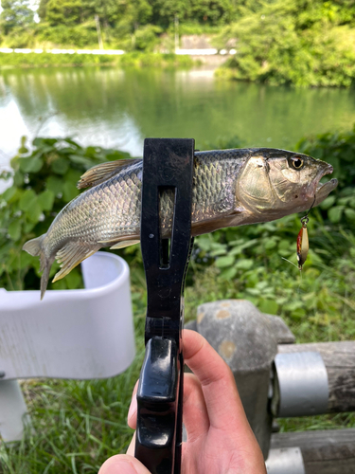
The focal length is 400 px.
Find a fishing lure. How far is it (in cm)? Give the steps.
Position in the image: (303, 240)
Opposite edges: (299, 269), (314, 196)
Apparent size = √((314 − 299)² + (269 − 196)²) = 75 px
Real size ≈ 3.9 cm
Depth = focal length × real size ÷ apparent size = 400 × 3.9 ÷ 75 = 20.8 cm
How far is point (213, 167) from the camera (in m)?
0.193
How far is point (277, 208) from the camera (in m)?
0.191
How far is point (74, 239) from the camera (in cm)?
21.3
